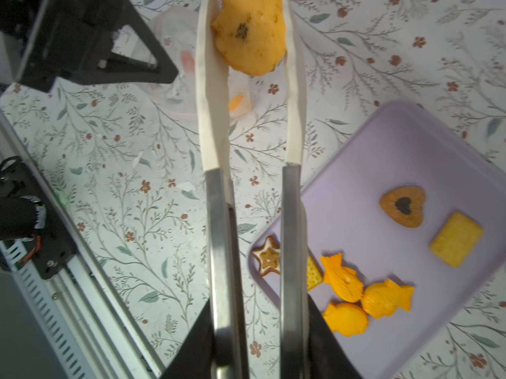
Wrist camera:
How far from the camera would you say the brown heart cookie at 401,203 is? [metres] 0.272 m
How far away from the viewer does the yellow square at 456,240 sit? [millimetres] 259 mm
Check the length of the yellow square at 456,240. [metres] 0.057 m
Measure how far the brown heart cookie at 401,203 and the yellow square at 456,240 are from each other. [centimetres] 7.3 cm
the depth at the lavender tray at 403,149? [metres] 0.289 m
